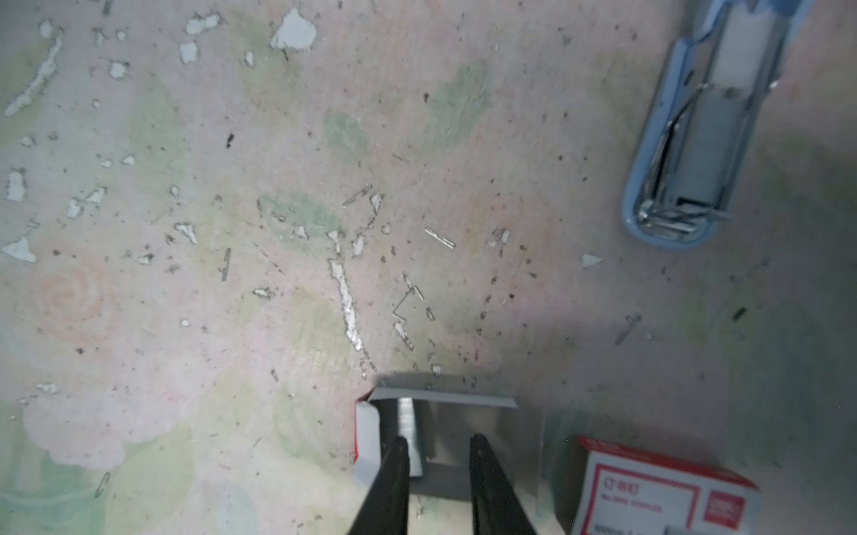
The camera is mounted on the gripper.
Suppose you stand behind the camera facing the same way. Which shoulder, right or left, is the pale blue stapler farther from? left
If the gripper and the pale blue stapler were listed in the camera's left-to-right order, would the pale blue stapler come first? no
